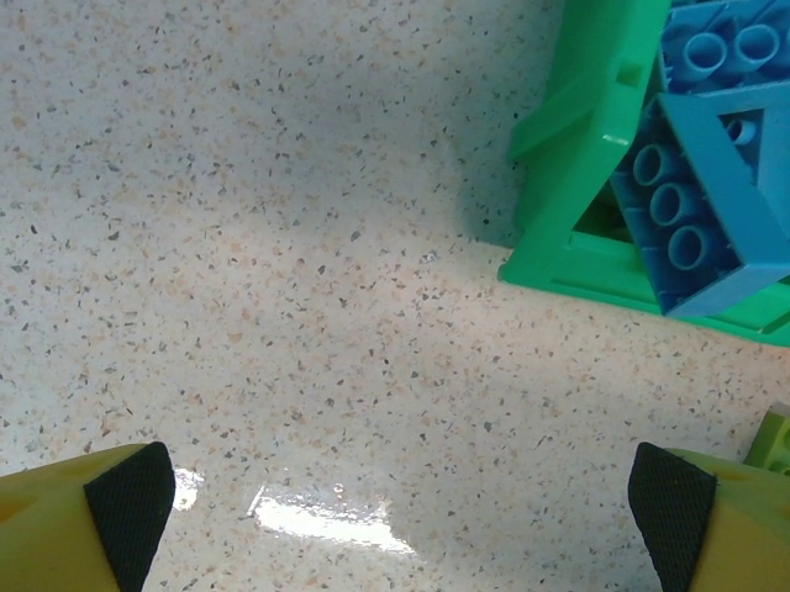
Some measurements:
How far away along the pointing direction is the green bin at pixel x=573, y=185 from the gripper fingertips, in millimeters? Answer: Approximately 67 mm
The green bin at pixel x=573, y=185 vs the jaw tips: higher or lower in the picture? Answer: Higher
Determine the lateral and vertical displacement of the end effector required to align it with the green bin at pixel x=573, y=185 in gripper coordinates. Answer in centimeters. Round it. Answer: 5 cm to the right, then 4 cm up
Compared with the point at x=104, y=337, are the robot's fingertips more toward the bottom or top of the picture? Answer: Bottom
